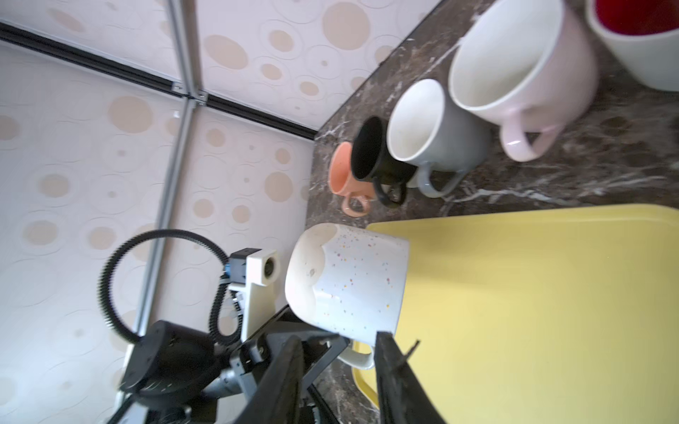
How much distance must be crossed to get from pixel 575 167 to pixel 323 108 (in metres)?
0.698

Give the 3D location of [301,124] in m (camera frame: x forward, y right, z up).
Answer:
(0.897, -0.142, 0.302)

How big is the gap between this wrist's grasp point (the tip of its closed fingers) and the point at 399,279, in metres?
0.093

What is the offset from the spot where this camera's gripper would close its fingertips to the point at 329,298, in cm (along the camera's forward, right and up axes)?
(8.9, -0.6, -1.4)

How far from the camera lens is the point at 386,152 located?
0.989 ft

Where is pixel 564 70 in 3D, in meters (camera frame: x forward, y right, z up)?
(0.161, 0.154, 0.089)

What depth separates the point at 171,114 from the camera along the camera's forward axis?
737 millimetres

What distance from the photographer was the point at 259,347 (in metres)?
0.226

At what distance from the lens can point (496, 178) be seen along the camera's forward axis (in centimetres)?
27.0

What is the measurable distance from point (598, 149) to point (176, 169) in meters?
0.874

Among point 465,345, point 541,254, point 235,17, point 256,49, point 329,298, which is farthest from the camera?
point 256,49

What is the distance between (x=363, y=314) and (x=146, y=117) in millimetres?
863

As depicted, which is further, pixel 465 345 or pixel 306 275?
pixel 465 345

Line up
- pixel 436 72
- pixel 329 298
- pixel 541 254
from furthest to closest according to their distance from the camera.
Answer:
pixel 436 72 > pixel 541 254 > pixel 329 298

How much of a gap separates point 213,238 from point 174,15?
53.9cm

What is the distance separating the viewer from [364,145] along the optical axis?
0.378 metres

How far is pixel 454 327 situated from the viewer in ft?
0.932

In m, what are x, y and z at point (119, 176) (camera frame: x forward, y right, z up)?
(0.664, -0.618, 0.087)

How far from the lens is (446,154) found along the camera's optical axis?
0.247 meters

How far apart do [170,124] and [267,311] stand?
73.3 centimetres

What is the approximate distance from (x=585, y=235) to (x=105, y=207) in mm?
950

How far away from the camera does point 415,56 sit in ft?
1.419

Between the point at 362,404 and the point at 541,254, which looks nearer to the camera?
the point at 541,254

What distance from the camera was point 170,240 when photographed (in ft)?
2.305

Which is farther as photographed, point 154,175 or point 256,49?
point 154,175

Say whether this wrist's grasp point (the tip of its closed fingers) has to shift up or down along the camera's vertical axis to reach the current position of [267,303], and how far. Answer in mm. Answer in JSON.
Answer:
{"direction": "down", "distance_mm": 48}

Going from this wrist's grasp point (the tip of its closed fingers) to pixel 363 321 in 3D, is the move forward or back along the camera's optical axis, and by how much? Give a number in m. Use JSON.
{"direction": "forward", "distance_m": 0.083}
